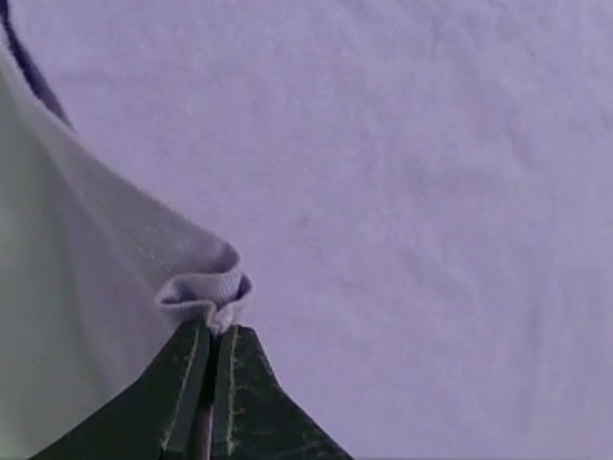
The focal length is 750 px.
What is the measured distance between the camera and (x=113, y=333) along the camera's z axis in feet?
0.714

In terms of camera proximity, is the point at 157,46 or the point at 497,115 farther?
the point at 497,115

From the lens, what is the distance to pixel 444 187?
12.89 inches

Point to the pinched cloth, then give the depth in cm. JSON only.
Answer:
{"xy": [206, 299], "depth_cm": 15.3}

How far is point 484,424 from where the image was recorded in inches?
15.20

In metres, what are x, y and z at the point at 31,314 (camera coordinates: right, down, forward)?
(-0.077, 0.024, 0.204)

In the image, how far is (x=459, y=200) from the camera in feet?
1.106

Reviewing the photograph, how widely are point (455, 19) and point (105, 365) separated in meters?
0.198

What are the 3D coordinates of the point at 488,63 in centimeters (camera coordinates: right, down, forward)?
(7.8, -7.2, 33.5)

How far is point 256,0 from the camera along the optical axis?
9.57 inches

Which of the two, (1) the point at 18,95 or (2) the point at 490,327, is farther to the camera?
(2) the point at 490,327

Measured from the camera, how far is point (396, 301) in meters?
0.318

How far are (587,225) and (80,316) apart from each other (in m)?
0.309

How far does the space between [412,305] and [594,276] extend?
17.1cm

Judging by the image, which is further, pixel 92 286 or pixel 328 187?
pixel 328 187

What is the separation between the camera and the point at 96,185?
181mm

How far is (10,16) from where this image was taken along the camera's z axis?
186 mm

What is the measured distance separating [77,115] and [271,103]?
0.072m
